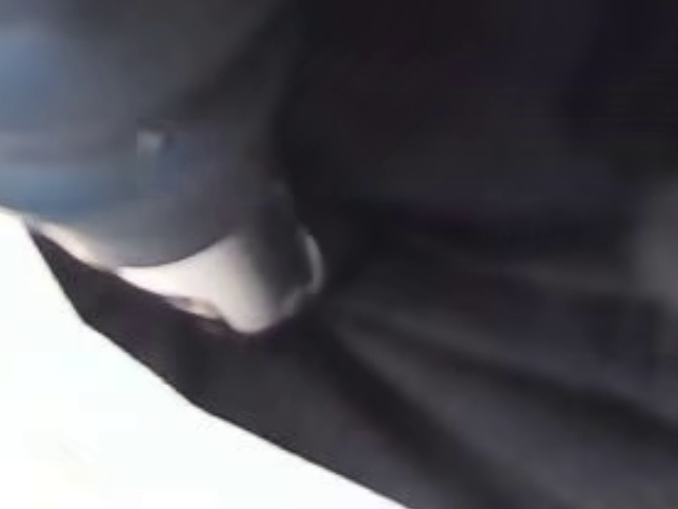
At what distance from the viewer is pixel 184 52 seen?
54 millimetres

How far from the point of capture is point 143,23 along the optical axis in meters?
0.053

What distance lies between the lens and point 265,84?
0.064m

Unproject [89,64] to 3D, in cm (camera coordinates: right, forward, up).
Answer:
(-1.7, 5.2, 1.3)

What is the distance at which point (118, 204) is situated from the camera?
0.203 feet

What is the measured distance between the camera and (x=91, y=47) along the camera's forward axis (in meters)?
0.052

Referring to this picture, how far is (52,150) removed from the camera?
5.6cm

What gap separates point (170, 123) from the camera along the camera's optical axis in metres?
0.057

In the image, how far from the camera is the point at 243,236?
2.92 inches

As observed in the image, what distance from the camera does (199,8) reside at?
5.3 cm
